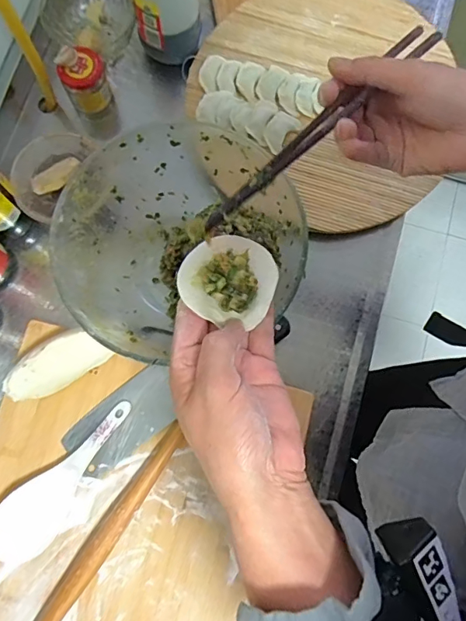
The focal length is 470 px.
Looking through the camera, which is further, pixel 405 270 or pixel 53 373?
pixel 405 270

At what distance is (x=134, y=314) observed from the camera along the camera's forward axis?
22.69 inches

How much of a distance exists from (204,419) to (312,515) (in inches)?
3.12

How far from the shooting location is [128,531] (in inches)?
21.02

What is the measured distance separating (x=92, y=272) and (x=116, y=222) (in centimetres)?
7.6

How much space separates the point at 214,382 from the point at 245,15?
1.971ft

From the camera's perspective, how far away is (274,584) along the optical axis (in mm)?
239

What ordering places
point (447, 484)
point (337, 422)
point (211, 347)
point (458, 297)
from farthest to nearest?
point (458, 297) > point (337, 422) > point (447, 484) > point (211, 347)

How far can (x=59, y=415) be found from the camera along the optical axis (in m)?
0.556

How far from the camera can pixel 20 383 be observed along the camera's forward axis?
0.529m

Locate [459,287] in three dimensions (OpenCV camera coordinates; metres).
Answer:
(0.701, -0.071, 1.455)

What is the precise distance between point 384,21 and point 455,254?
0.986m

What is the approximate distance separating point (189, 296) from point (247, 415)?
8.8 cm

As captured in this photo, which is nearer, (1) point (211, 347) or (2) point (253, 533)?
(2) point (253, 533)

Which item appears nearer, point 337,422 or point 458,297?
point 337,422

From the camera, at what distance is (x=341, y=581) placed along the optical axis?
0.245 m

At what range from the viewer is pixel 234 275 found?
297 millimetres

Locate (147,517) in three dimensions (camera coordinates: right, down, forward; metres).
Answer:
(-0.096, 0.234, 0.531)

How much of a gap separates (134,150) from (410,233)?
118.9 centimetres

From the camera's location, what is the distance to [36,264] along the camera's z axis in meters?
0.665

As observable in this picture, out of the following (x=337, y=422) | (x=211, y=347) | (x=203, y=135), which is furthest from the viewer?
(x=337, y=422)

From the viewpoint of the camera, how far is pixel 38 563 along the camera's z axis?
0.527 meters

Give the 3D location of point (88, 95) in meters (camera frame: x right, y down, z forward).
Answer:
(-0.186, -0.276, 0.605)
